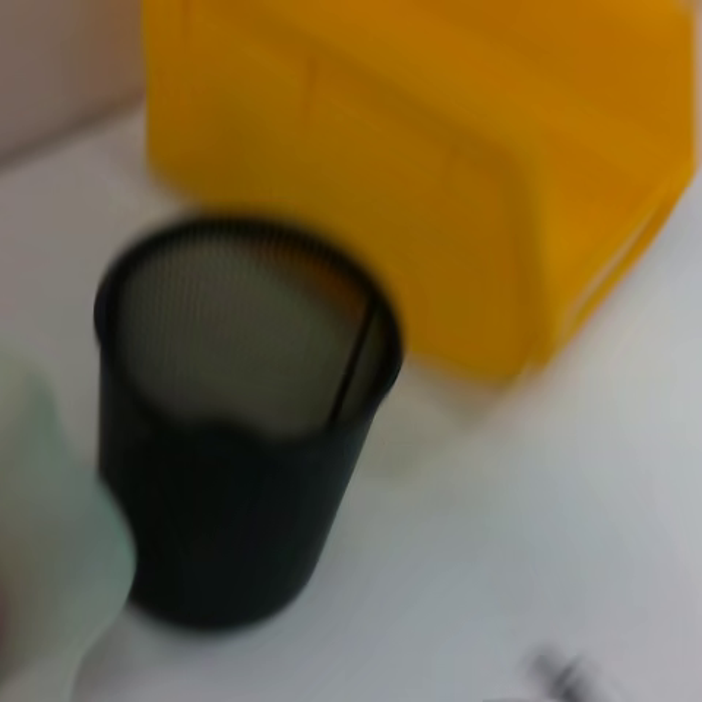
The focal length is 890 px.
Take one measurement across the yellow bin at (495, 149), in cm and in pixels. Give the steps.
True size ≈ 21.6 cm
Edge pixels: (185, 190), (682, 190)
Apparent size = 682 - 185 = 497 px
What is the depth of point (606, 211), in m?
0.408
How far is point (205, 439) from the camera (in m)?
0.220
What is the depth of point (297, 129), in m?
0.345
